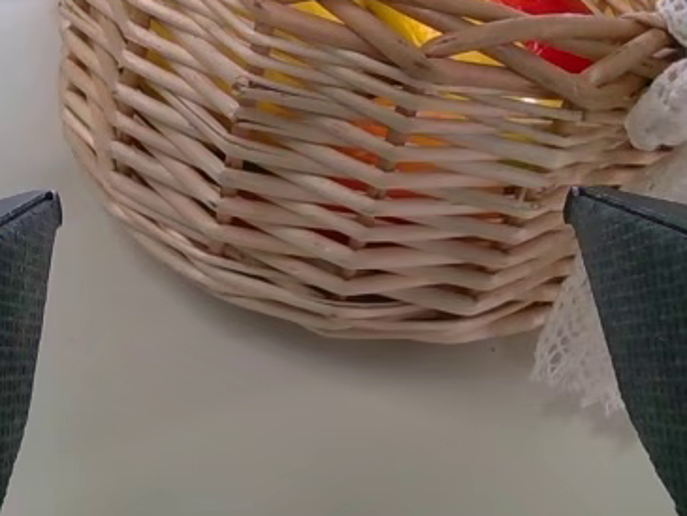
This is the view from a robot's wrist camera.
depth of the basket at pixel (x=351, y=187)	176 mm
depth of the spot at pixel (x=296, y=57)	152 mm
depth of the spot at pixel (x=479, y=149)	162 mm
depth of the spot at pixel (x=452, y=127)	158 mm
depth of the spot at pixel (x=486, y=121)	157 mm
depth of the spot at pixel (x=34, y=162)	237 mm
